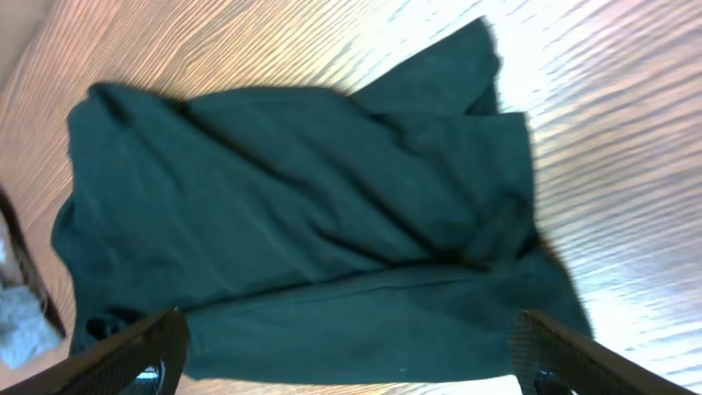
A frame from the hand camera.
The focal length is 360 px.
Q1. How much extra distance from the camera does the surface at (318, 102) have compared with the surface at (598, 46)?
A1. 76 millimeters

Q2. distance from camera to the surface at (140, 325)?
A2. 78 millimeters

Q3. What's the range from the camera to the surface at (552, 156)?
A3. 238 millimeters

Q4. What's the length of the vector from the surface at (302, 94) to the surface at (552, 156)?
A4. 194 millimeters

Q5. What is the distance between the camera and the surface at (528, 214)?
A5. 248 millimeters

